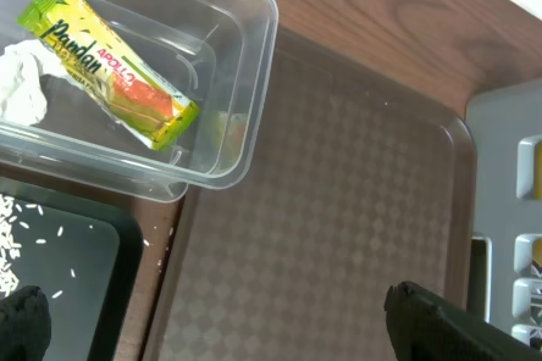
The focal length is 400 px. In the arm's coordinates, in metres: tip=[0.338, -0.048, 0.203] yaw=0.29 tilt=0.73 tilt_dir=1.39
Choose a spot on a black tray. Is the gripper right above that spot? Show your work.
Black tray: at (99, 250)
Spot straight below the gripper: (104, 259)
Gap right in the picture ≈ -0.004 m
Gap up in the picture ≈ 0.007 m
Picture right, in the arm's axes = (cos(yaw), sin(yaw)) = (cos(0.29), sin(0.29)) = (0.958, 0.286)
Picture up, in the arm's axes = (-sin(yaw), cos(yaw)) = (-0.286, 0.958)
Move = gap right × picture right + gap up × picture up = -0.004 × (0.958, 0.286) + 0.007 × (-0.286, 0.958) = (-0.006, 0.006) m
Target = tip + move = (0.338, -0.048) + (-0.006, 0.006) = (0.332, -0.042) m
Distance to move = √((-0.006)² + 0.006²) = 0.008 m
Lined up (within 0.02 m)? 0.008 < 0.02, so yes
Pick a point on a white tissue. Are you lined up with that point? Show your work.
White tissue: at (1, 93)
Spot straight below the gripper: (104, 259)
Gap right in the picture ≈ -0.073 m
Gap up in the picture ≈ 0.104 m
Picture right, in the arm's axes = (cos(yaw), sin(yaw)) = (cos(0.29), sin(0.29)) = (0.958, 0.286)
Picture up, in the arm's axes = (-sin(yaw), cos(yaw)) = (-0.286, 0.958)
Move = gap right × picture right + gap up × picture up = -0.073 × (0.958, 0.286) + 0.104 × (-0.286, 0.958) = (-0.100, 0.079) m
Target = tip + move = (0.338, -0.048) + (-0.100, 0.079) = (0.238, 0.031) m
Distance to move = √((-0.100)² + 0.079²) = 0.127 m
Lined up (within 0.02 m)? 0.127 ≥ 0.02, so no
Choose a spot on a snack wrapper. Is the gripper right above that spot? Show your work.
Snack wrapper: at (134, 95)
Spot straight below the gripper: (104, 259)
Gap right in the picture ≈ 0.013 m
Gap up in the picture ≈ 0.120 m
Picture right, in the arm's axes = (cos(yaw), sin(yaw)) = (cos(0.29), sin(0.29)) = (0.958, 0.286)
Picture up, in the arm's axes = (-sin(yaw), cos(yaw)) = (-0.286, 0.958)
Move = gap right × picture right + gap up × picture up = 0.013 × (0.958, 0.286) + 0.120 × (-0.286, 0.958) = (-0.022, 0.119) m
Target = tip + move = (0.338, -0.048) + (-0.022, 0.119) = (0.316, 0.071) m
Distance to move = √((-0.022)² + 0.119²) = 0.121 m
Lined up (within 0.02 m)? 0.121 ≥ 0.02, so no
